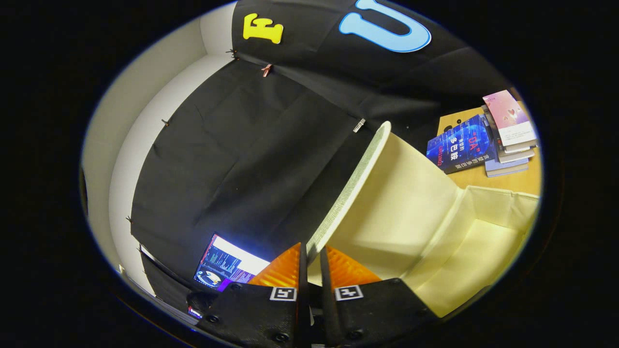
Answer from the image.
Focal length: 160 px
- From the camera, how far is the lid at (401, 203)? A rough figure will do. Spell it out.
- Eighteen centimetres
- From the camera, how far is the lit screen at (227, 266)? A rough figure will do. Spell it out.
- Sixty-three centimetres
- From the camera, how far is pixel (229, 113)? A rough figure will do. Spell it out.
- Eighty-five centimetres
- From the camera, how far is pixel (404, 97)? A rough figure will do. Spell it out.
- Sixty centimetres
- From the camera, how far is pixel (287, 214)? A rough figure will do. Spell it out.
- Eighty-three centimetres
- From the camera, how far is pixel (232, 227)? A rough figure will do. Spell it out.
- Seventy-eight centimetres
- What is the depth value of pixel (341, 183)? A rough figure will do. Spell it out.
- Eighty-six centimetres
